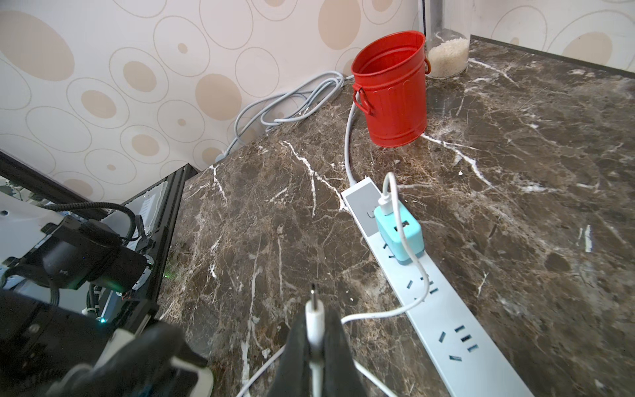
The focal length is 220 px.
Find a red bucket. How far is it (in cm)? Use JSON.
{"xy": [400, 73], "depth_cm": 27.2}
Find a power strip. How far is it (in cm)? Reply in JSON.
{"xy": [475, 370], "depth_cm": 15.3}
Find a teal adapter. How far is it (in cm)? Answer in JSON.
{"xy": [387, 222], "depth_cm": 19.3}
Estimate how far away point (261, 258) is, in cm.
32.6
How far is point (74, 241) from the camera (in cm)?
29.8
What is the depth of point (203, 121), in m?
0.570
